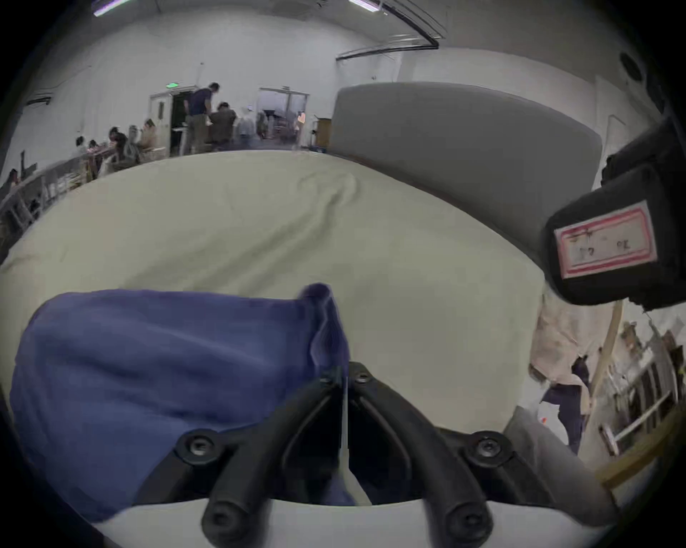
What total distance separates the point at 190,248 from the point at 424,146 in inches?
34.11

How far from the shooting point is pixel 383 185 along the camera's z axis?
0.639 metres

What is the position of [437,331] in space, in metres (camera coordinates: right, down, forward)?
(0.090, 0.055, 0.177)

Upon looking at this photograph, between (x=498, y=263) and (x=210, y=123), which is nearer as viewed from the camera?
(x=498, y=263)

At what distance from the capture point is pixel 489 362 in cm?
15.7

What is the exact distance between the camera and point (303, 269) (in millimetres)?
207

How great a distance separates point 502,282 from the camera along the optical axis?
281 millimetres

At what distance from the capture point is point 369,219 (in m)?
0.355

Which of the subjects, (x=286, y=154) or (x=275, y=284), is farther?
(x=286, y=154)

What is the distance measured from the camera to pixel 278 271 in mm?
197

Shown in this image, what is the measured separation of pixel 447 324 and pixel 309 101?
796.4 cm

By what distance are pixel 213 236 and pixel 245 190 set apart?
20.6 centimetres

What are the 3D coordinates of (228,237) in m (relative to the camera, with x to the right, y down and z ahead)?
(-0.144, -0.046, 0.228)

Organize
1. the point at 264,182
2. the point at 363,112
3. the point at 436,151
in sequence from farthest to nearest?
the point at 363,112
the point at 436,151
the point at 264,182

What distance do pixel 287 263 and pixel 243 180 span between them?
0.379 metres

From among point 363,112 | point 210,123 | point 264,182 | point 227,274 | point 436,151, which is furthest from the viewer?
point 210,123

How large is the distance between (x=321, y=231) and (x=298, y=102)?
766.7 centimetres

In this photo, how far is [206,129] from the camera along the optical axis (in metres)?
2.568

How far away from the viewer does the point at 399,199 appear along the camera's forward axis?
0.527 m

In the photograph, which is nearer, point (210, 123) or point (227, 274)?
point (227, 274)

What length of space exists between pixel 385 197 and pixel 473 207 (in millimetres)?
362

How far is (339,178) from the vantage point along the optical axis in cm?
60.0

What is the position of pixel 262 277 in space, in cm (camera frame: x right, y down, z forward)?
(-7.8, 0.2, 18.7)
